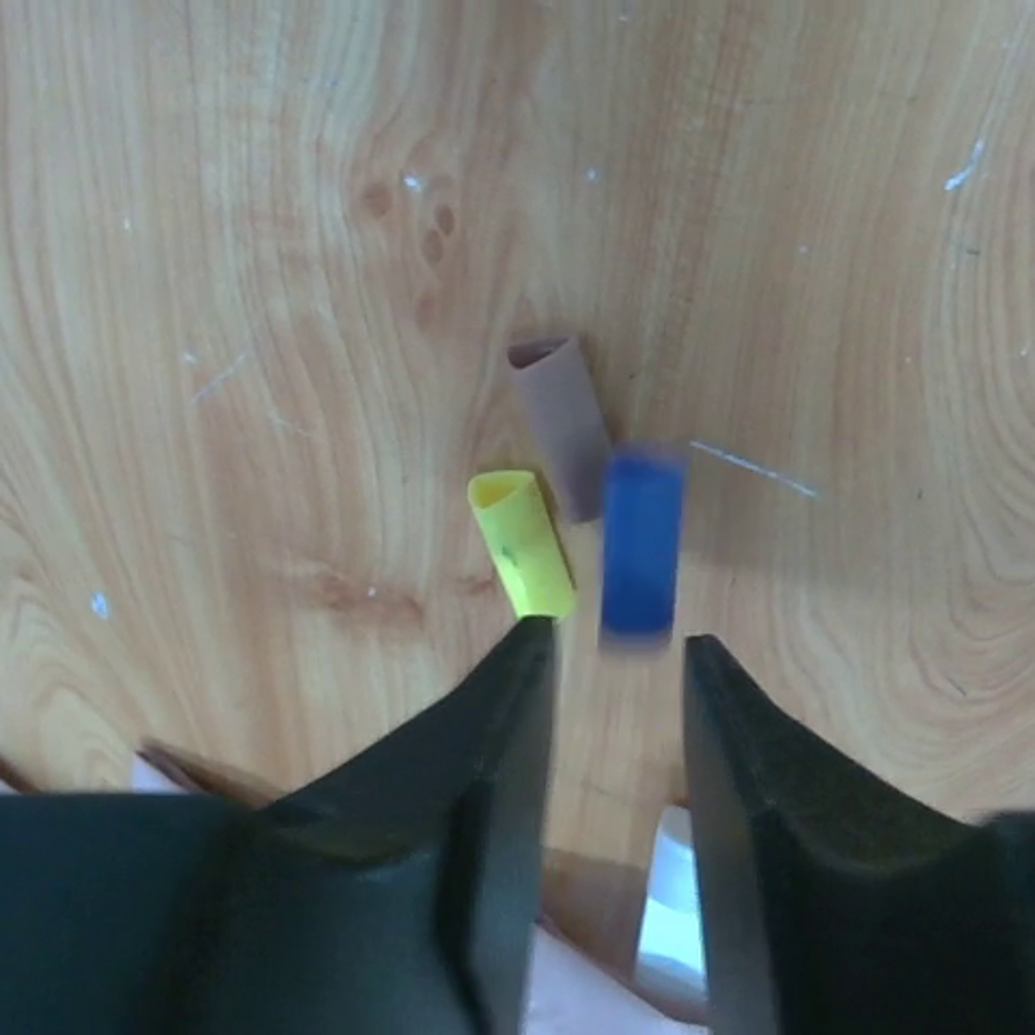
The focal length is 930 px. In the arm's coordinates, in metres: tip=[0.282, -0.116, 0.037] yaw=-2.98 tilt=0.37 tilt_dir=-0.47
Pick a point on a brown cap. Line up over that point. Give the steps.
Brown cap: pixel (548, 371)
Going straight down, the gripper lands at: (662, 544)
Offset right in the picture ≈ -0.019 m
Offset up in the picture ≈ 0.034 m
Picture right, in the arm's axes = (cos(yaw), sin(yaw)) = (cos(-2.98), sin(-2.98)) = (-0.987, -0.161)
Picture up, in the arm's axes = (-sin(yaw), cos(yaw)) = (0.161, -0.987)
Move = offset right × picture right + offset up × picture up = -0.019 × (-0.987, -0.161) + 0.034 × (0.161, -0.987) = (0.024, -0.030) m
Target = tip + move = (0.282, -0.116) + (0.024, -0.030) = (0.306, -0.146) m
Distance to move = √(0.024² + (-0.030)²) = 0.038 m
Lined up before the move (within 0.02 m)? 0.038 ≥ 0.02, so no
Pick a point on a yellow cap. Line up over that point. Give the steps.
Yellow cap: pixel (505, 490)
Going straight down, the gripper lands at: (662, 544)
Offset right in the picture ≈ -0.029 m
Offset up in the picture ≈ 0.008 m
Picture right, in the arm's axes = (cos(yaw), sin(yaw)) = (cos(-2.98), sin(-2.98)) = (-0.987, -0.161)
Picture up, in the arm's axes = (-sin(yaw), cos(yaw)) = (0.161, -0.987)
Move = offset right × picture right + offset up × picture up = -0.029 × (-0.987, -0.161) + 0.008 × (0.161, -0.987) = (0.030, -0.003) m
Target = tip + move = (0.282, -0.116) + (0.030, -0.003) = (0.312, -0.119) m
Distance to move = √(0.030² + (-0.003)²) = 0.030 m
Lined up before the move (within 0.02 m)? 0.030 ≥ 0.02, so no
